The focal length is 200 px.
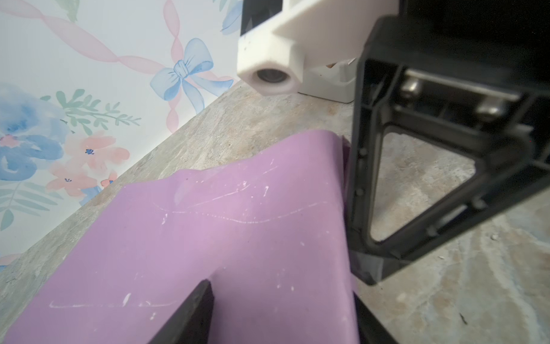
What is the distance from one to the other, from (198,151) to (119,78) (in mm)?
219

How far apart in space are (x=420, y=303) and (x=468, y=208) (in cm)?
9.4

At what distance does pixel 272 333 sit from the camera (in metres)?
0.075

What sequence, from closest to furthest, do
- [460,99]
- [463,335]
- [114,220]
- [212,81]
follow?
[460,99], [463,335], [114,220], [212,81]

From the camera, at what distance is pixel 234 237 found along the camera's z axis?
110mm

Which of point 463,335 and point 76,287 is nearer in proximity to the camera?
point 463,335

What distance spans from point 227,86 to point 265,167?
0.442 m

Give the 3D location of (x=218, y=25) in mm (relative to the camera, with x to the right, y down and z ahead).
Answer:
(-125, -300, 448)

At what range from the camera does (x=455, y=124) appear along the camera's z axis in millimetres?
64

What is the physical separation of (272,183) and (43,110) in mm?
478

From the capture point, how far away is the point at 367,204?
0.080 meters

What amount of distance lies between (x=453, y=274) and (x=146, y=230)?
0.673ft

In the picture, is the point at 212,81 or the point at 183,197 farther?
the point at 212,81

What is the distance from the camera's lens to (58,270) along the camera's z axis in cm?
14.1

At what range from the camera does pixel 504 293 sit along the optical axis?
112mm

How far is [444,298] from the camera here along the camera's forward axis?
12.0 cm

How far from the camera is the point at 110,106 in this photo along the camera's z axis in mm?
399

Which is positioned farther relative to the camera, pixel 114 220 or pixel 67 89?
pixel 67 89

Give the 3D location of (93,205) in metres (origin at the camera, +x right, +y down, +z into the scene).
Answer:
(-0.351, 0.060, 0.387)

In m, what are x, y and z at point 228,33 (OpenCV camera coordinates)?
(-0.105, -0.294, 0.464)

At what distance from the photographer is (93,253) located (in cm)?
14.3

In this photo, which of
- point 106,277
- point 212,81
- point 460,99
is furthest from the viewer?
point 212,81

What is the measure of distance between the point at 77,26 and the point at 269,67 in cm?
43.6
